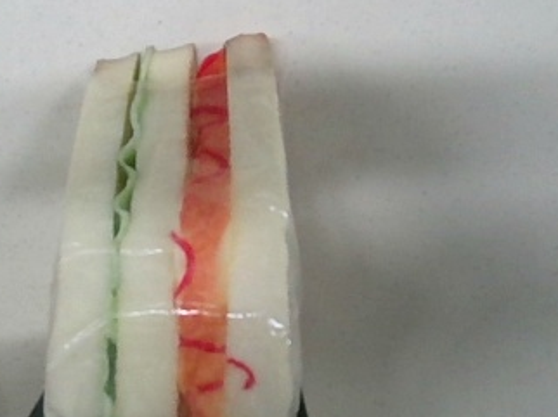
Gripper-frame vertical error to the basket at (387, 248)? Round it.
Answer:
No basket in view.
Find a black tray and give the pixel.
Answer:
Not found.
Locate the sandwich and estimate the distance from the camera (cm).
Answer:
(175, 326), 12 cm
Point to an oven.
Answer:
Not found.
